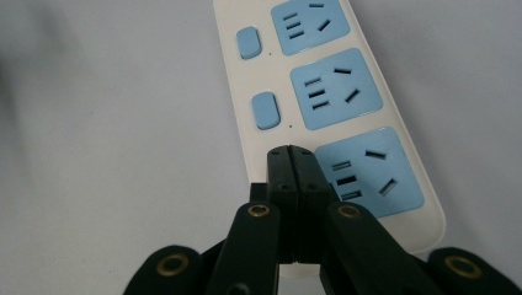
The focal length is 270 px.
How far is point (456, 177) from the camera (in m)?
0.124
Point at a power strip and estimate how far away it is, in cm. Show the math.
Position in the image: (333, 100)
Endpoints: (245, 159), (391, 93)
Size in pixels = sqrt((391 - 245)^2 + (159 - 93)^2) = 160 px
Real size: about 7.0 cm
Distance from the camera = focal length * real size / size in pixels = 270 * 7.0 / 160 = 11.8 cm
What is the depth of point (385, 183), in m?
0.104
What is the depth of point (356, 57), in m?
0.123
